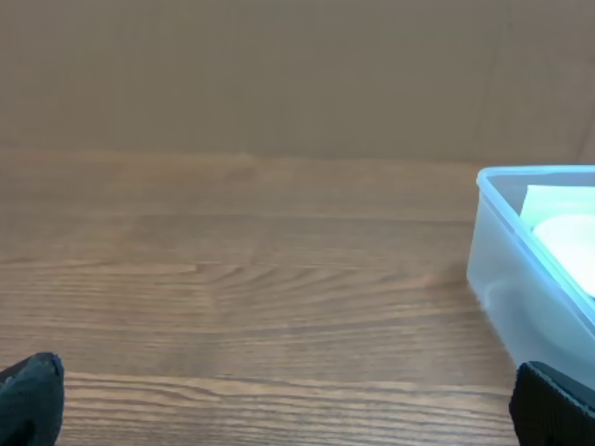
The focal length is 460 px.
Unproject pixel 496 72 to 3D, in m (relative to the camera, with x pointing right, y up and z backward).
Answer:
(0.244, 0.185, -0.560)

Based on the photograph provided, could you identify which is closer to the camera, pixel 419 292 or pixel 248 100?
pixel 419 292

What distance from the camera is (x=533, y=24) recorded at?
529 millimetres

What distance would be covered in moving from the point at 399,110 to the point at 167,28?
0.30 m

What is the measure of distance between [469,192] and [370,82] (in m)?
0.18

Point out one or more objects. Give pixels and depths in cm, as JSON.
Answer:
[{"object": "container", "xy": [502, 264], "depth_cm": 32.5}]

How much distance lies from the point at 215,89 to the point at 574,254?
1.420ft

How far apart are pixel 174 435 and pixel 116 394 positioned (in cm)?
5.1

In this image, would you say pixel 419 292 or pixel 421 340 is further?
pixel 419 292

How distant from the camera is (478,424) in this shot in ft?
0.93

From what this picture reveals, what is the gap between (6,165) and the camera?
0.57 metres

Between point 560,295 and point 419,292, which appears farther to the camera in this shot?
point 419,292

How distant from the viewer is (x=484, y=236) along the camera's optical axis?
0.35 meters

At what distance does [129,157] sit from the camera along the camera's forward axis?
604 millimetres

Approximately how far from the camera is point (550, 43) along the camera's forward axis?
540 mm

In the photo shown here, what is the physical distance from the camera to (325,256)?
426mm

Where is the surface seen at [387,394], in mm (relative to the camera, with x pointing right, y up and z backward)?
(58, -111, -299)

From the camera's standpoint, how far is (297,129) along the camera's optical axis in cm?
60.4
